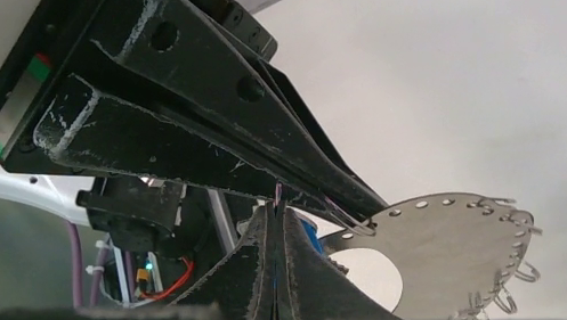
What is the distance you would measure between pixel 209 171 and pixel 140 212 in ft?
0.815

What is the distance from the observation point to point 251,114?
0.466 ft

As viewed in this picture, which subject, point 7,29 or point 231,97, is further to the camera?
point 231,97

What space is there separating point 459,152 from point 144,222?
0.290 m

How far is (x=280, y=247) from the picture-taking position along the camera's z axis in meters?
0.106

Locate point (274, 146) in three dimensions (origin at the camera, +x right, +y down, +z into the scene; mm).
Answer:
(-3, -4, 149)

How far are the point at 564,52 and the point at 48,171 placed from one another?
0.491 meters

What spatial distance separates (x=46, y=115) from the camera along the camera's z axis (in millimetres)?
118

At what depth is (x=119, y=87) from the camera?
4.85 inches

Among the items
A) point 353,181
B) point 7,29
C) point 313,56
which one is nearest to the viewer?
point 7,29

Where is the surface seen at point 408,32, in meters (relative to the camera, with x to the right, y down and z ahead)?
(0.139, -0.141, 0.544)

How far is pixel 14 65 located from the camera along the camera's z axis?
115 millimetres

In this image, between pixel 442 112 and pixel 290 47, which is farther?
pixel 290 47

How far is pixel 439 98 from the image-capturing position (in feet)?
1.622

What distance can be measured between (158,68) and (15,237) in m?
0.552

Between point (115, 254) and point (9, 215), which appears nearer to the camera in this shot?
point (115, 254)

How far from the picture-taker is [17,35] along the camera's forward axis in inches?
4.43

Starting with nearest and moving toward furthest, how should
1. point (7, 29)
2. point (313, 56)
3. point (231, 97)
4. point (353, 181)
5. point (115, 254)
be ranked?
1. point (7, 29)
2. point (231, 97)
3. point (353, 181)
4. point (115, 254)
5. point (313, 56)

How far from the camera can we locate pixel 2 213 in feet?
1.966

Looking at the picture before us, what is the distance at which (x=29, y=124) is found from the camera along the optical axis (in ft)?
0.386

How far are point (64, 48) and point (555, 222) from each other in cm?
41.2

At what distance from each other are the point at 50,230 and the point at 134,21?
1.718 feet

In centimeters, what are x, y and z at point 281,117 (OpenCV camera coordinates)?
(-0.1, -1.3, 14.8)
